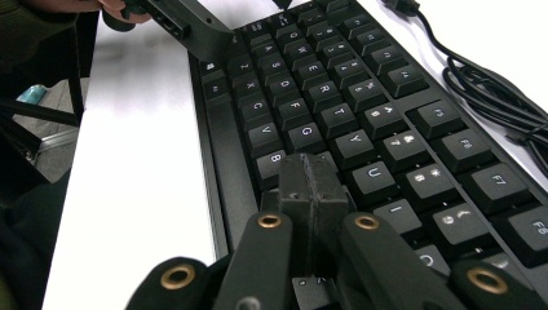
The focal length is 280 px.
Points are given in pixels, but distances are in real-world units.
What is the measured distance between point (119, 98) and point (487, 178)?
0.235m

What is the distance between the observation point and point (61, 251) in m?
0.150

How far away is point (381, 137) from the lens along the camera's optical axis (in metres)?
0.131

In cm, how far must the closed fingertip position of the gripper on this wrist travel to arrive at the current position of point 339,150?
2.9

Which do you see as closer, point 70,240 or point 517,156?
point 517,156

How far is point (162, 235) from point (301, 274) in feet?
0.305

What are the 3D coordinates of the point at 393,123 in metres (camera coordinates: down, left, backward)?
(-0.015, -0.056, -0.130)

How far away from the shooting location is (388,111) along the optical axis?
0.134m

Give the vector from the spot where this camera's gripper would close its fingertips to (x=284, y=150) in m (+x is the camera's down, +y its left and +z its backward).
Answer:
(-0.011, 0.003, -0.030)

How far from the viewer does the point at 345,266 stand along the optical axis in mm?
69

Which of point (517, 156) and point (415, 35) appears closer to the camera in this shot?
point (517, 156)

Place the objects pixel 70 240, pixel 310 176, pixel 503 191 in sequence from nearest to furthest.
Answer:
pixel 310 176 → pixel 503 191 → pixel 70 240

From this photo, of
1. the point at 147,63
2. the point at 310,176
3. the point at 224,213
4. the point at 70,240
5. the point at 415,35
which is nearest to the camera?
the point at 310,176

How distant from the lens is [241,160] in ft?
0.459

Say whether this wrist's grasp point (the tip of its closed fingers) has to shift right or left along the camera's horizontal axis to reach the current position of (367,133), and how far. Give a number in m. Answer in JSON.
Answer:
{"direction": "right", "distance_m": 0.036}

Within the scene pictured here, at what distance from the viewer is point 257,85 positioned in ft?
0.546

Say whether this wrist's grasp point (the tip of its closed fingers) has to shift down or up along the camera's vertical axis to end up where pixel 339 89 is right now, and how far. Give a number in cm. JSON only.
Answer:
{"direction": "up", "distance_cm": 4.5}

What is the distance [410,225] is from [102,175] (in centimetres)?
17.3

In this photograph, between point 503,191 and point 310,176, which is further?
point 503,191

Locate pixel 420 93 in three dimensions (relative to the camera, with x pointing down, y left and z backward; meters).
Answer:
(-0.031, -0.074, -0.139)

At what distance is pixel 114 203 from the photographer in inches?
6.31

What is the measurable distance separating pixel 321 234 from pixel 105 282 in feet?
0.393

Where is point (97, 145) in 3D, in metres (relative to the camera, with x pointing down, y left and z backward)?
(-0.008, 0.121, -0.192)

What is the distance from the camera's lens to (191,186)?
0.156 meters

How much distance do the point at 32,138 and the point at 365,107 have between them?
1.364 meters

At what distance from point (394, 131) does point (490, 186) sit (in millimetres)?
43

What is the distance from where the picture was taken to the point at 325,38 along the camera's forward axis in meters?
0.176
